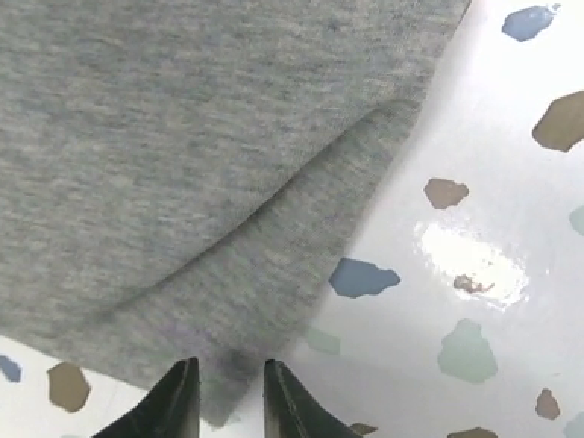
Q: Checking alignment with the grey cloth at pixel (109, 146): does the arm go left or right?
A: left
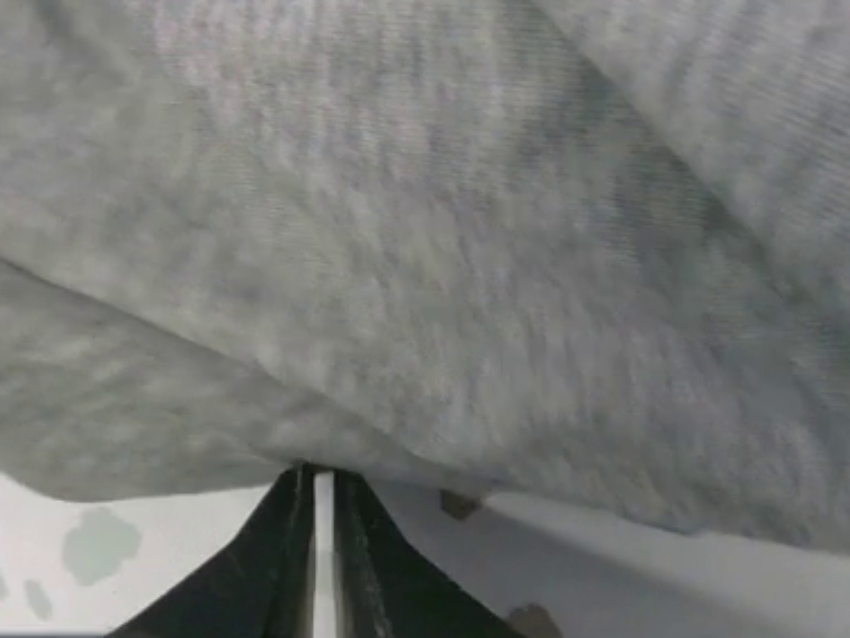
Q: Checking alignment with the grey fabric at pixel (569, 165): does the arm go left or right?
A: right
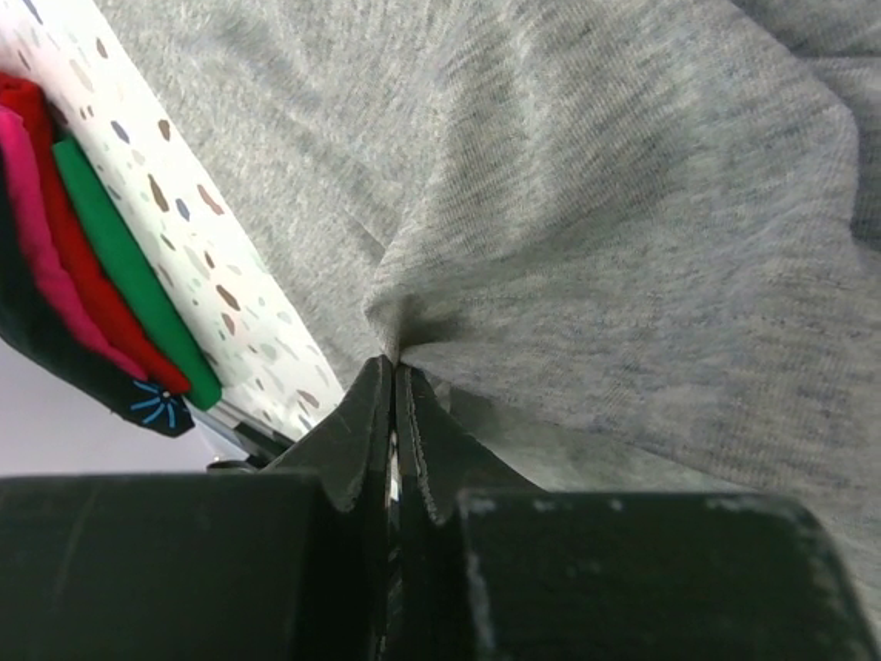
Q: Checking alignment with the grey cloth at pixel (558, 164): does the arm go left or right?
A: right
